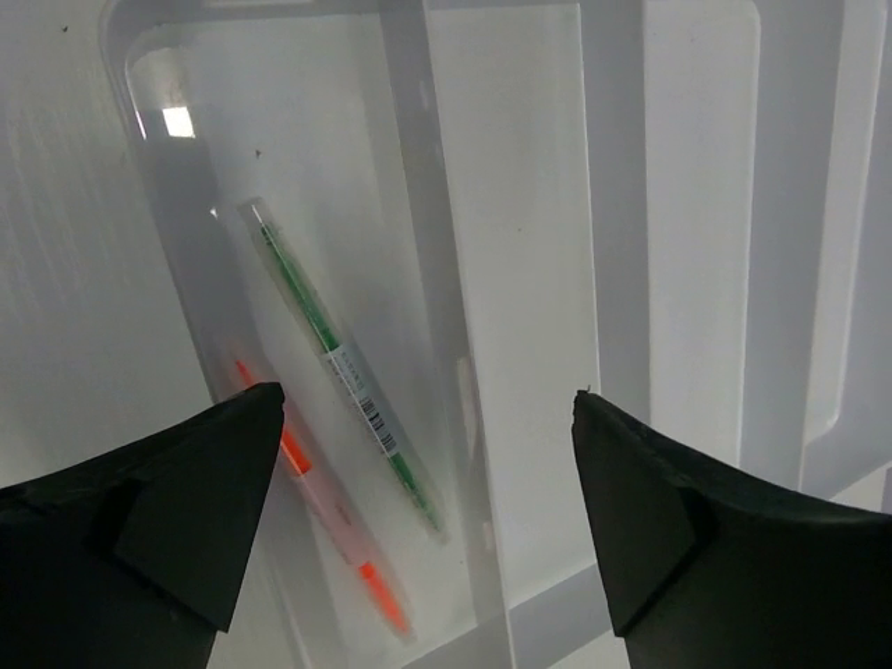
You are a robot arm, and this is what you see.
[INFO] sideways alignment to the thin green pen at [342, 370] (centimeters; count right as positive): -3.1
[INFO] jaw tip to the orange-tipped pen at [328, 509] distance (centimeters): 8.2
[INFO] TCP to the thin green pen at [342, 370] along tool axis (centimeters): 3.2
